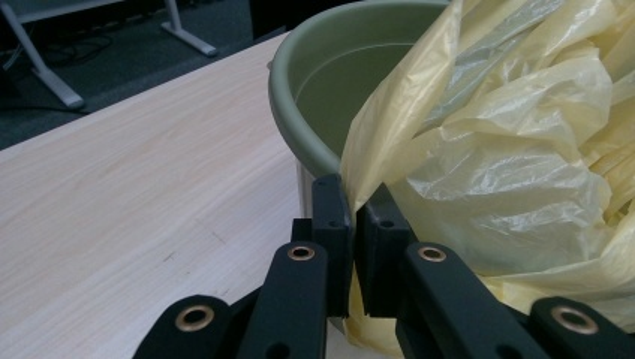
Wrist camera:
How far from the spot at pixel column 438, row 44 is the spot at pixel column 235, row 271?
(A) 26.1 centimeters
(B) 12.5 centimeters
-> A
Which has the lower depth value, the spot at pixel column 523, row 189 or the spot at pixel column 235, row 271?
(A) the spot at pixel column 235, row 271
(B) the spot at pixel column 523, row 189
-> B
So how far away from us is the spot at pixel column 150, row 33 in this picture?
(A) 439.1 centimeters
(B) 203.0 centimeters
(C) 138.0 centimeters
(D) 298.6 centimeters
-> B
Estimate the camera's range to the spot at pixel column 122, row 77.
(A) 706.8 centimeters
(B) 169.5 centimeters
(C) 439.1 centimeters
(D) 272.8 centimeters
-> B
Find the depth of the spot at pixel column 38, row 39.
(A) 1389.1 centimeters
(B) 182.5 centimeters
(C) 706.2 centimeters
(D) 359.0 centimeters
-> B
